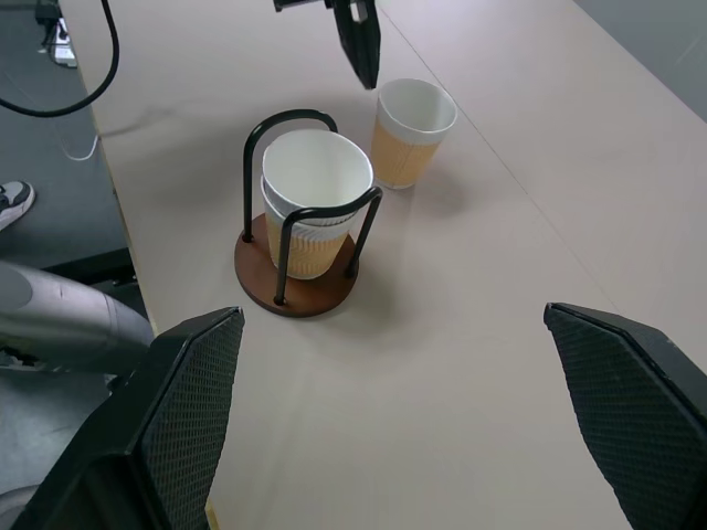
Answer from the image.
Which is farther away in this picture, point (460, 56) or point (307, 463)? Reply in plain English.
My answer is point (460, 56).
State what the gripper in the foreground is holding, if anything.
The gripper isn't holding anything; its jaws are open and empty.
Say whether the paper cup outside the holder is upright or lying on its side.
It is standing upright.
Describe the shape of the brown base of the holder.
The brown base is a flat, round disc.
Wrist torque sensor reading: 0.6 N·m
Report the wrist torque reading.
0.6 N·m
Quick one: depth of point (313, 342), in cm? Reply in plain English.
That's 34.6 centimeters.
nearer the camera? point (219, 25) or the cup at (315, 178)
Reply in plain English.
The cup at (315, 178) is closer to the camera.
